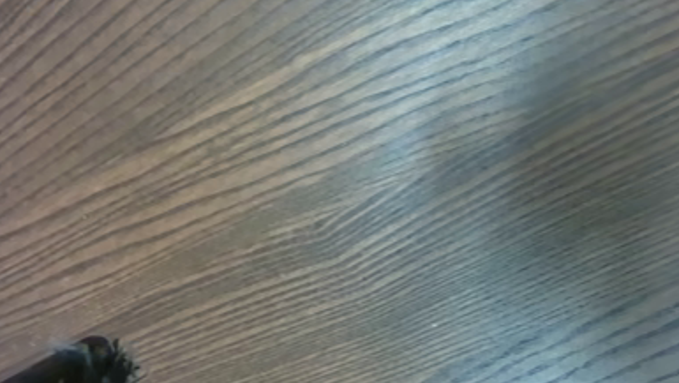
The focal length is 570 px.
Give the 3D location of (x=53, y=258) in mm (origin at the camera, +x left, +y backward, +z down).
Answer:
(153, -335, 36)

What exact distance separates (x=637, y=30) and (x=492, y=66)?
61mm

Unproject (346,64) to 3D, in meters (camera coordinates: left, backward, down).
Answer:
(-0.004, -0.261, -0.058)

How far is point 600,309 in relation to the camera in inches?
9.80

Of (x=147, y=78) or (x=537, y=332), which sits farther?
(x=147, y=78)

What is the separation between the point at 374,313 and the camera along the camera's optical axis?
28.3 cm

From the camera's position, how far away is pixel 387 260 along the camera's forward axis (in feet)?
0.903

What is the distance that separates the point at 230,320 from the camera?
30.9 cm

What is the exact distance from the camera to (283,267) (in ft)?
0.962

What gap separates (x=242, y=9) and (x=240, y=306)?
0.147 metres

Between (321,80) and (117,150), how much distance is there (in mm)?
116

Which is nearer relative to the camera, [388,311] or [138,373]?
[388,311]

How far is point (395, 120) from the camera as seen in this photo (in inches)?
10.21

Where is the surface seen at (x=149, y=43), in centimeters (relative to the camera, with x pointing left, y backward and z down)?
(9.1, -29.0, -7.3)

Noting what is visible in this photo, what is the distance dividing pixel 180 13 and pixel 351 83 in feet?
0.297

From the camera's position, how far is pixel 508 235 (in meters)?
0.255

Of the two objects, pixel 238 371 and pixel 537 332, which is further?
pixel 238 371

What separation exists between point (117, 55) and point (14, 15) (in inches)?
2.40

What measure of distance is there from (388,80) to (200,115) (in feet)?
0.315

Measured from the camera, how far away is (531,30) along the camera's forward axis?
232 mm

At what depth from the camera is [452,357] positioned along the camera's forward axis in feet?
0.905

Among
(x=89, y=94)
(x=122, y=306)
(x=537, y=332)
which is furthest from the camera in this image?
(x=122, y=306)

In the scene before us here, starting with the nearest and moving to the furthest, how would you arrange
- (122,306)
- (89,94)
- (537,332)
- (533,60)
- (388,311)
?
(533,60) < (537,332) < (388,311) < (89,94) < (122,306)
